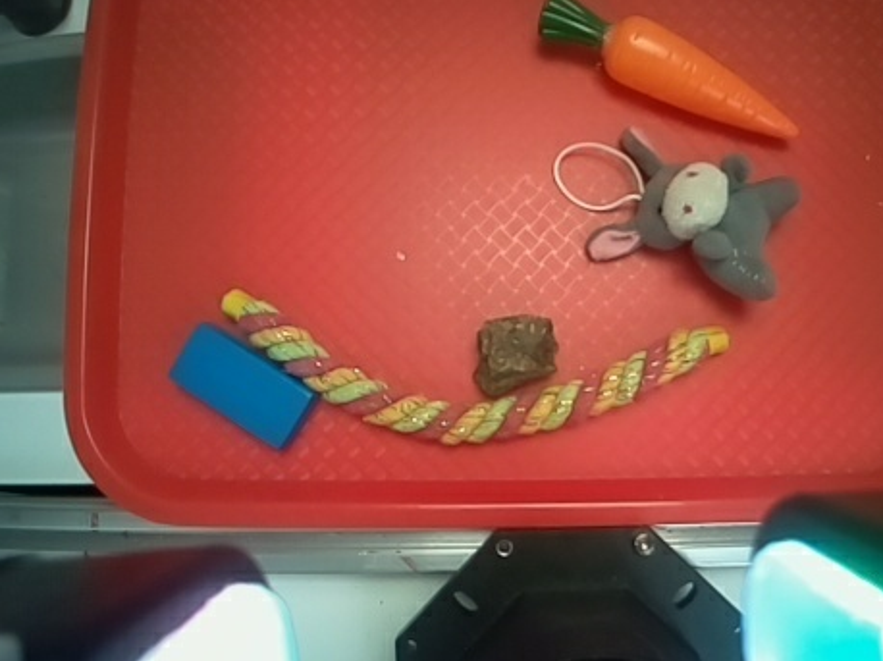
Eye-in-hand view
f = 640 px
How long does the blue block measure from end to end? It's 6.3cm long.
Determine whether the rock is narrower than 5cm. yes
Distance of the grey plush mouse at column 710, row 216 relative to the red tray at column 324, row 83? ~18.7cm
